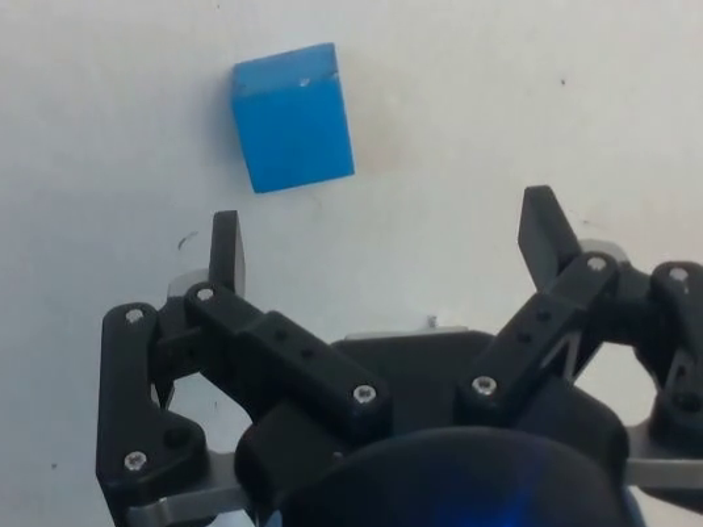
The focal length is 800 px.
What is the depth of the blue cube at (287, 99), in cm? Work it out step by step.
Physical size ≈ 6.6 cm
Endpoints: (278, 54), (305, 184)
Apparent size = √((305 − 278)² + (184 − 54)²) = 133 px
Depth = focal length × physical size ÷ apparent size = 800 × 6.6 ÷ 133 = 39.7 cm
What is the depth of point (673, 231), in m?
0.45
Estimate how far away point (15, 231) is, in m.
0.46
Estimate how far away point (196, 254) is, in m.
0.47
